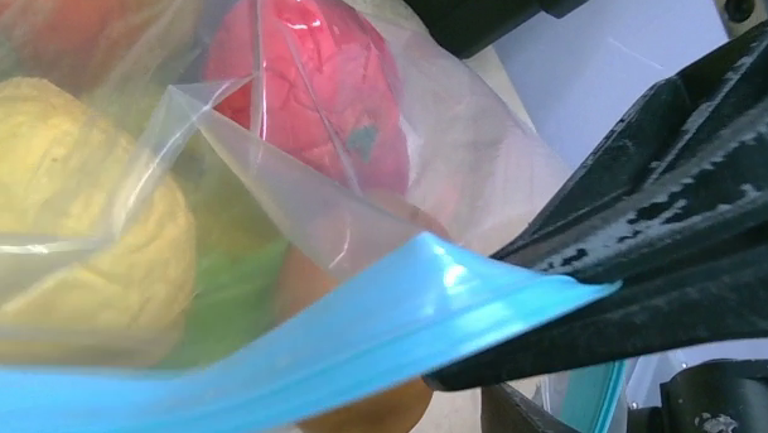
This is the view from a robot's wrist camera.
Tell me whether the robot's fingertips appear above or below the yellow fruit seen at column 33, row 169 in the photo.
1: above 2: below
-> 2
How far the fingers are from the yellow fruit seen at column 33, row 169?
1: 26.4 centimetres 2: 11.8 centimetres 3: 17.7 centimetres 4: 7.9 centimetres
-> 2
